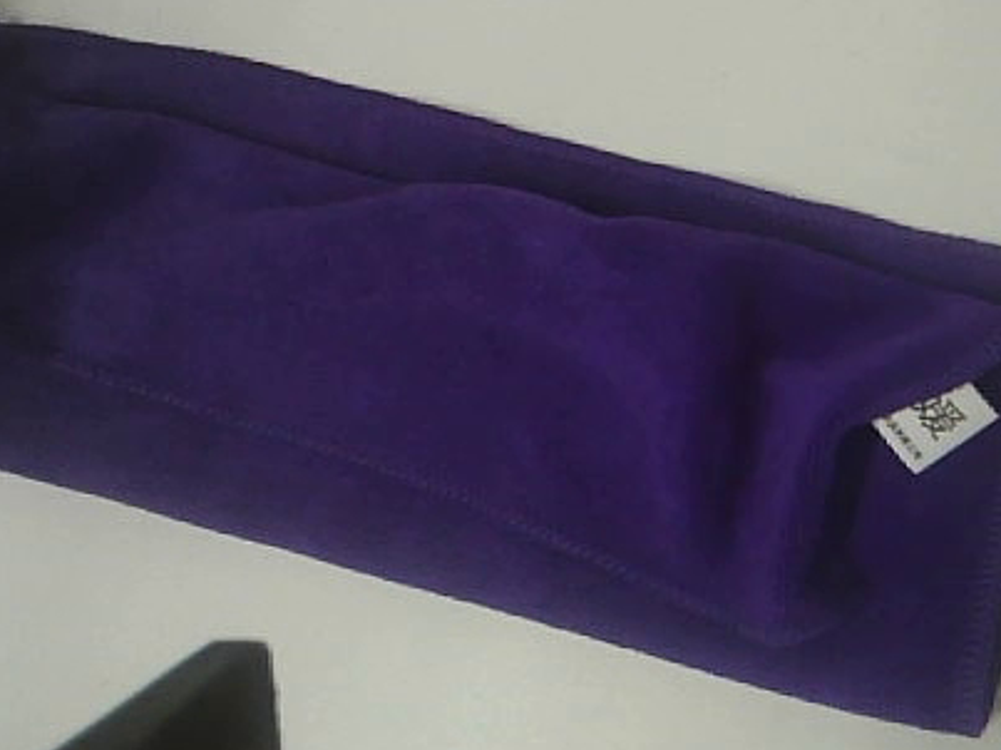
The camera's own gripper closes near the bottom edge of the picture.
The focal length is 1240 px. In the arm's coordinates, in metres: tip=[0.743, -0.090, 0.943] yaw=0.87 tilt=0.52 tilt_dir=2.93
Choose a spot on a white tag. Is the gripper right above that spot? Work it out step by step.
White tag: pixel (950, 425)
Spot straight below the gripper: (867, 600)
Gap right in the image: about 0.020 m
Gap up in the image: about 0.042 m
Image right, in the arm's axes = (cos(yaw), sin(yaw)) = (cos(0.87), sin(0.87)) = (0.645, 0.764)
Image up, in the arm's axes = (-sin(yaw), cos(yaw)) = (-0.764, 0.645)
Move = gap right * image right + gap up * image up = 0.020 * (0.645, 0.764) + 0.042 * (-0.764, 0.645) = (-0.019, 0.042) m
New position = tip + move = (0.743, -0.090) + (-0.019, 0.042) = (0.724, -0.048) m
Distance to move = sqrt((-0.019)^2 + 0.042^2) = 0.046 m
Lined up (within 0.02 m)? 0.046 >= 0.02, so no
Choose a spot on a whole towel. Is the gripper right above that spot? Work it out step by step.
Whole towel: pixel (463, 346)
Spot straight below the gripper: (867, 600)
Gap right in the image: about -0.103 m
Gap up in the image: about 0.063 m
Image right, in the arm's axes = (cos(yaw), sin(yaw)) = (cos(0.87), sin(0.87)) = (0.645, 0.764)
Image up, in the arm's axes = (-sin(yaw), cos(yaw)) = (-0.764, 0.645)
Move = gap right * image right + gap up * image up = -0.103 * (0.645, 0.764) + 0.063 * (-0.764, 0.645) = (-0.115, -0.038) m
New position = tip + move = (0.743, -0.090) + (-0.115, -0.038) = (0.628, -0.128) m
Distance to move = sqrt((-0.115)^2 + (-0.038)^2) = 0.121 m
Lined up (within 0.02 m)? 0.121 >= 0.02, so no
